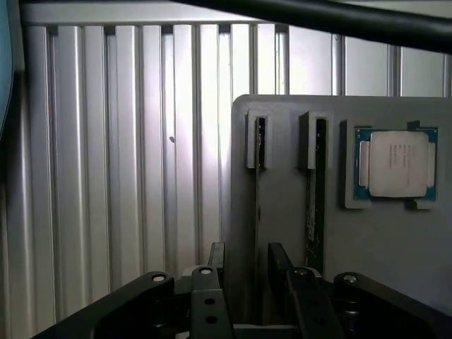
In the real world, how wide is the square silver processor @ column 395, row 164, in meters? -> 0.039 m
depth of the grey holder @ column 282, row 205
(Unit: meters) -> 0.189 m
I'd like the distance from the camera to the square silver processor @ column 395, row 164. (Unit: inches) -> 6.9 in
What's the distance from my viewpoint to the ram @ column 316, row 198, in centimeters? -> 17.4 cm
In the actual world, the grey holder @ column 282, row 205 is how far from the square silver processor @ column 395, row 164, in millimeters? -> 76 mm
